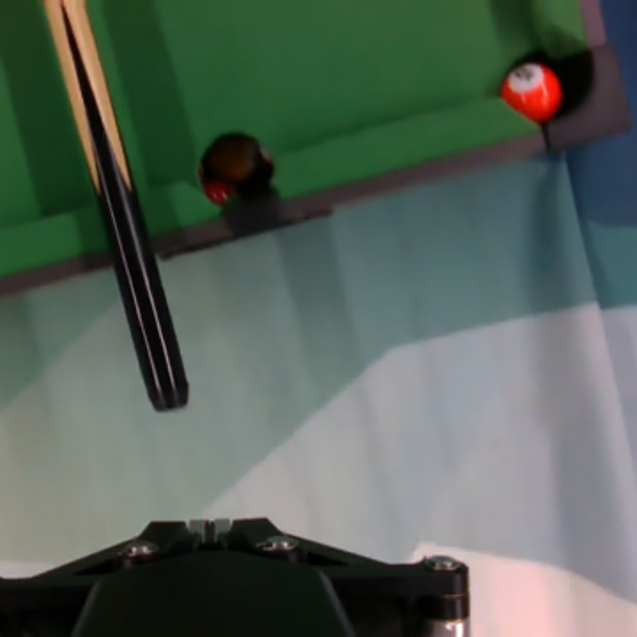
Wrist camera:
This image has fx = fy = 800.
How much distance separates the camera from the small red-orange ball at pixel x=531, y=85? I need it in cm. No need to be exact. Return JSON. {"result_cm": 36}
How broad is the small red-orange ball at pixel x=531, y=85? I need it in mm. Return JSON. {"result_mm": 28}
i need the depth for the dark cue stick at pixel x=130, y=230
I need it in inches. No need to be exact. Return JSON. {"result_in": 13}
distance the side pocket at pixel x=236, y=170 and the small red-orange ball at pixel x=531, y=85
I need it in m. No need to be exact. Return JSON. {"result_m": 0.14}
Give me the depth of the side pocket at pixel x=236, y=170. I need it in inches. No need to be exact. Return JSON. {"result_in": 16}
